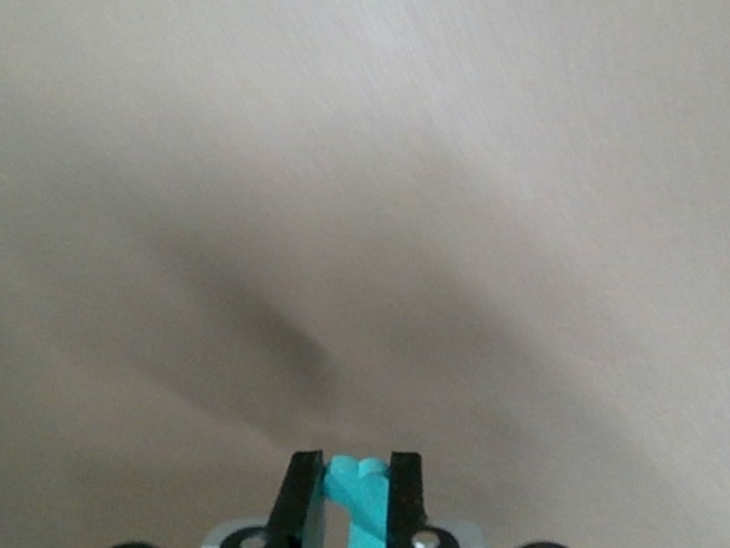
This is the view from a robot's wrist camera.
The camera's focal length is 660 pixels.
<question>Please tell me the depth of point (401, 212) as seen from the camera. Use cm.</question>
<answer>Approximately 17.7 cm.</answer>
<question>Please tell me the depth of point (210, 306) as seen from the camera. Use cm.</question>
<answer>Approximately 18.3 cm.</answer>
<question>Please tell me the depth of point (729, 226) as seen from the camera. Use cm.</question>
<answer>Approximately 17.8 cm.</answer>
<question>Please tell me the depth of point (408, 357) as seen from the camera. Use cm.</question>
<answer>Approximately 18.6 cm.</answer>
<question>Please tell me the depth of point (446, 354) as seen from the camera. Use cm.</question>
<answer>Approximately 18.5 cm.</answer>
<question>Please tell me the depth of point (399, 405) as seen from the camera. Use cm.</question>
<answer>Approximately 18.9 cm.</answer>
